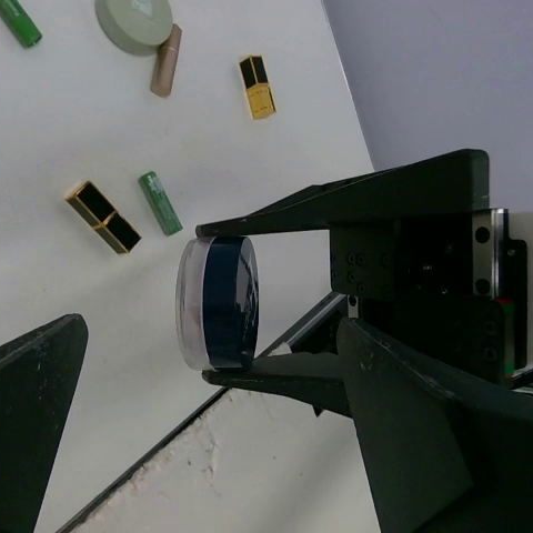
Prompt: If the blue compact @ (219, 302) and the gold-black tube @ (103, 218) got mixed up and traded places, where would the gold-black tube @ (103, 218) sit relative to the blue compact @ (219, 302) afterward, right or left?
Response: right

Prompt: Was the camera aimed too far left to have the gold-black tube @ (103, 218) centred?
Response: no

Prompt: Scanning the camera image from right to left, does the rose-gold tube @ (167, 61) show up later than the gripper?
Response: yes

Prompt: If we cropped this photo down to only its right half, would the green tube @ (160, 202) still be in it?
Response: no

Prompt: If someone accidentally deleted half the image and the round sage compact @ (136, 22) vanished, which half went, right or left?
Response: left

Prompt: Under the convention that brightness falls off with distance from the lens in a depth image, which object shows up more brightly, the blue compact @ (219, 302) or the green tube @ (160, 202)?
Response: the blue compact

